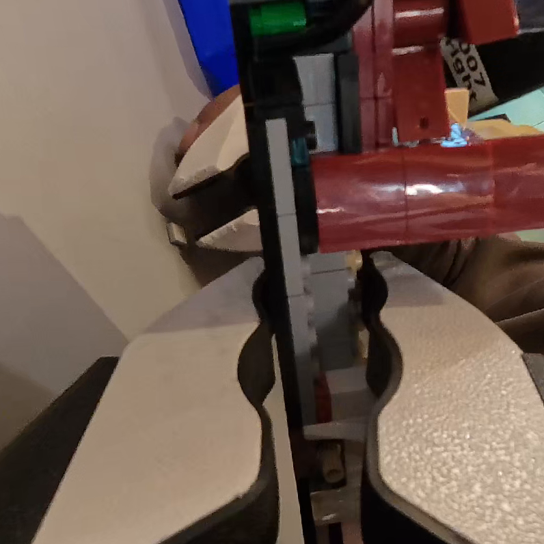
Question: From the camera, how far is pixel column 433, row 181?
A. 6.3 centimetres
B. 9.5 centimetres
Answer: B

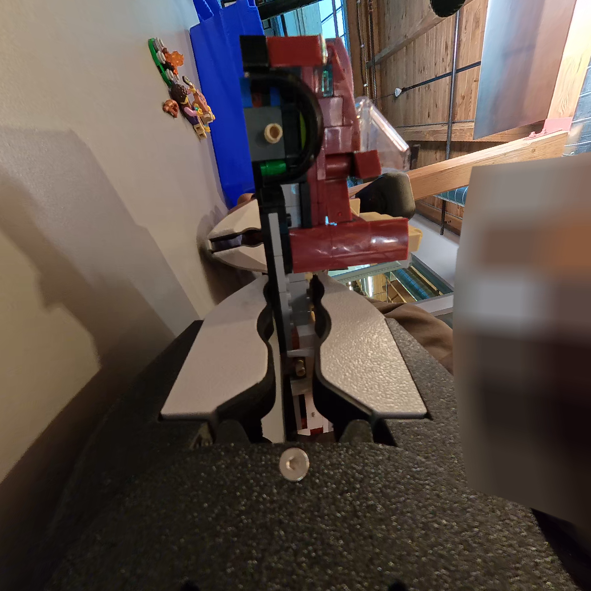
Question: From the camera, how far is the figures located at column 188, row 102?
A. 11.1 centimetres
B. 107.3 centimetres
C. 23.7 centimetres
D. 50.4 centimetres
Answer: C

